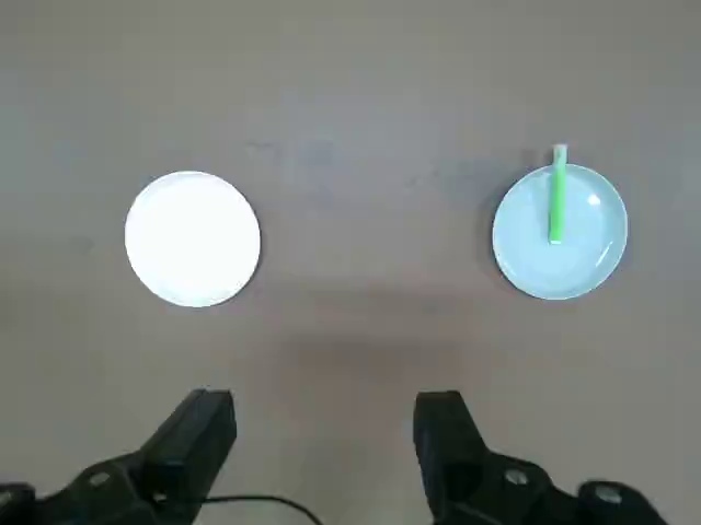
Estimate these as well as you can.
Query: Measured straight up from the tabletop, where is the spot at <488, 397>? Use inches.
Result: 0.0 in
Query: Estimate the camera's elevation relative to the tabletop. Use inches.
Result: 23.2 in
